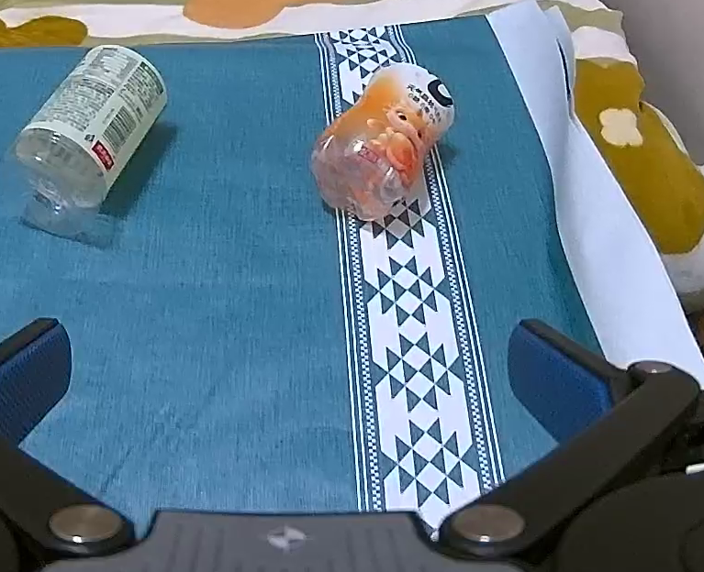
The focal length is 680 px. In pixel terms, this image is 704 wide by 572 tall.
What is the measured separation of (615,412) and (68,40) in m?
0.83

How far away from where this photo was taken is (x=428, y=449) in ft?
1.07

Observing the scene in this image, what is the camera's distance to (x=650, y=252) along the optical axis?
0.32 m

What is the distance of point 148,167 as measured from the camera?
40.8 cm

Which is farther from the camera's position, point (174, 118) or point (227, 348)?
point (174, 118)

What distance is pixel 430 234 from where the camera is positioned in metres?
0.40

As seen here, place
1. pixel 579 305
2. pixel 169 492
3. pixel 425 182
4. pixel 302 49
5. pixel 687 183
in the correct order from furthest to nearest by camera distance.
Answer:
pixel 687 183, pixel 302 49, pixel 425 182, pixel 579 305, pixel 169 492

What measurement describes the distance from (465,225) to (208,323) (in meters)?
0.16

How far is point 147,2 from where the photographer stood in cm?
80.0

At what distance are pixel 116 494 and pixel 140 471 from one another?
0.054 feet

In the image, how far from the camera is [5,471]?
2.62 inches

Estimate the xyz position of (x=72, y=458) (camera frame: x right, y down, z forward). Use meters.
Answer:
(-0.130, 0.088, 0.304)

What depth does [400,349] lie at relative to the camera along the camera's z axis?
1.166 ft

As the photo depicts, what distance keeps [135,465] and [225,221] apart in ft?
0.50

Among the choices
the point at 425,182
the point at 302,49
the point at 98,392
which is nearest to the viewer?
the point at 98,392

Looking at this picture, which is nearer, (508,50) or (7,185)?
(7,185)

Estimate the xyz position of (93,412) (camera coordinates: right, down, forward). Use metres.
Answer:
(-0.125, 0.066, 0.319)

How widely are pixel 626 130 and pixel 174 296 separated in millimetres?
458

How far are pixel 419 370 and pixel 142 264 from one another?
0.16m

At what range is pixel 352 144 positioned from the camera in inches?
14.15

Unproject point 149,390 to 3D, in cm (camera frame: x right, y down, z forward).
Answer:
(-9.9, 5.4, 32.9)

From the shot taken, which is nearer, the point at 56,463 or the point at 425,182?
the point at 56,463

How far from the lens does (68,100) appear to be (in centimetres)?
34.9
